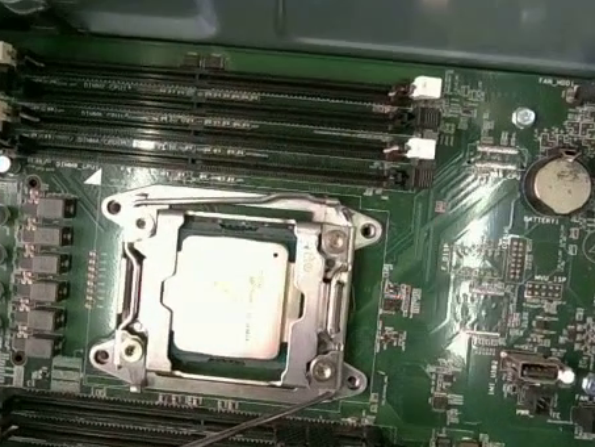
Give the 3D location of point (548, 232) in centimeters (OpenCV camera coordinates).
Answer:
(9.1, 0.3, 19.5)

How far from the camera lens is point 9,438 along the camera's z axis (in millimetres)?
183

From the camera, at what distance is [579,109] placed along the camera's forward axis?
0.195 m

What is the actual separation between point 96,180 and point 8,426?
0.096 metres

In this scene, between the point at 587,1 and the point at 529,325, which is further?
the point at 529,325

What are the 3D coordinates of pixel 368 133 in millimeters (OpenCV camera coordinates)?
(25, -32, 190)

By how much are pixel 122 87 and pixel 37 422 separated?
12.8cm

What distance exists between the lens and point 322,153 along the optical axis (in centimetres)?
18.9

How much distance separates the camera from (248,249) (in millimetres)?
184

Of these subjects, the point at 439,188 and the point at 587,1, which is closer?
the point at 587,1

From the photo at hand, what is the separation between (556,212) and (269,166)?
103 mm

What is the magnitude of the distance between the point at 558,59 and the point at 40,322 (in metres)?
0.206

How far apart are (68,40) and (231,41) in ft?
0.201

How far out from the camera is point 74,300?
19.0 centimetres

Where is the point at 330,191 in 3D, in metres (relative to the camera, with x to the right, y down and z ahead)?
(0.012, -0.012, 0.192)

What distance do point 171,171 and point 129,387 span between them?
81mm

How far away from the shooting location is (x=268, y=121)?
0.190 metres

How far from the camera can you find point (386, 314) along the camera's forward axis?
19.4 centimetres

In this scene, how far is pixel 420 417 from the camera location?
0.638 feet

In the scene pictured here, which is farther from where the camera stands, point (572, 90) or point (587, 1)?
point (572, 90)

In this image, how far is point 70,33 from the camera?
0.621 ft
